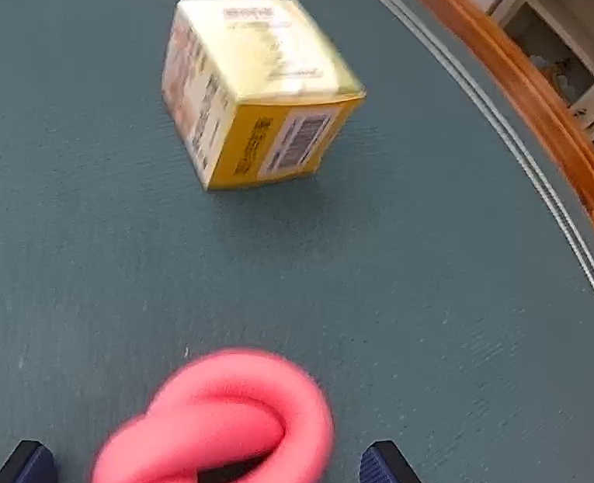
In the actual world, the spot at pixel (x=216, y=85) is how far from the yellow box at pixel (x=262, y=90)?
They're about 0.6 inches apart.
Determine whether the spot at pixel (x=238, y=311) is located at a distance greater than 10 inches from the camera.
no
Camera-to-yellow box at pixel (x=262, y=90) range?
Roughly 5.2 inches from the viewpoint.
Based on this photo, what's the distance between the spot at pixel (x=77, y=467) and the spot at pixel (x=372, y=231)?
I'd say 5.2 inches.
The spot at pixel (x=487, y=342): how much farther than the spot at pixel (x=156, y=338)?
Depth difference is 1.9 inches.
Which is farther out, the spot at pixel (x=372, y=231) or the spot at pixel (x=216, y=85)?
That's the spot at pixel (x=372, y=231).
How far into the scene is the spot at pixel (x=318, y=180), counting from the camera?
It's roughly 7.3 inches from the lens.
